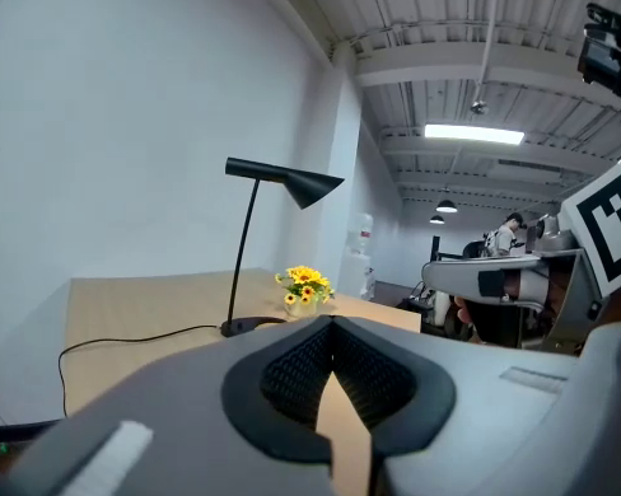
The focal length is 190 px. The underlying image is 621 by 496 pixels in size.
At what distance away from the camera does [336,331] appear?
0.10 meters

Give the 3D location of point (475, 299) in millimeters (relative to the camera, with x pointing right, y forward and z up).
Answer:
(122, 115, -43)

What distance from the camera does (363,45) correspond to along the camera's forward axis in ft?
4.08

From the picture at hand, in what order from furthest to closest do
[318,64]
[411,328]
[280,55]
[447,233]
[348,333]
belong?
[447,233] > [318,64] > [280,55] > [411,328] > [348,333]

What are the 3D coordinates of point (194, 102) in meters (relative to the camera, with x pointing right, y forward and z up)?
(-0.553, 0.663, 0.640)

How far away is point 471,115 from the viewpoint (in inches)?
69.08

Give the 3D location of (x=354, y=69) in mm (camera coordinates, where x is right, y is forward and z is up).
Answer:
(409, 1403, 1788)

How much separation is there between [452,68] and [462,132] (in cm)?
77.5

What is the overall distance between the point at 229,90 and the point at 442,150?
3376mm

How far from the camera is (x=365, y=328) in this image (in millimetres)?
95

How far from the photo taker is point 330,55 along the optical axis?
1302mm

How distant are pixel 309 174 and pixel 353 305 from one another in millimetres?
600

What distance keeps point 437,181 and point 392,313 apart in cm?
462.7

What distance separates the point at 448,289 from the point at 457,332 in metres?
1.44

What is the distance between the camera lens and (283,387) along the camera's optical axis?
0.07 meters

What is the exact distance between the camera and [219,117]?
792 mm

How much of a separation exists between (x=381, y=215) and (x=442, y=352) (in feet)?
13.57

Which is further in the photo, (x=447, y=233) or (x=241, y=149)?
(x=447, y=233)

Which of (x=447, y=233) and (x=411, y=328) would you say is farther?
(x=447, y=233)

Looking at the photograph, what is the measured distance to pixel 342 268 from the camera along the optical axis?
80.07 inches

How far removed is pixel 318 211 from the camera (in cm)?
139.1

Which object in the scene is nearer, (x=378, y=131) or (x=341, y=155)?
(x=341, y=155)

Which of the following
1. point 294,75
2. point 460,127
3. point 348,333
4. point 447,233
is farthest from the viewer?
point 447,233
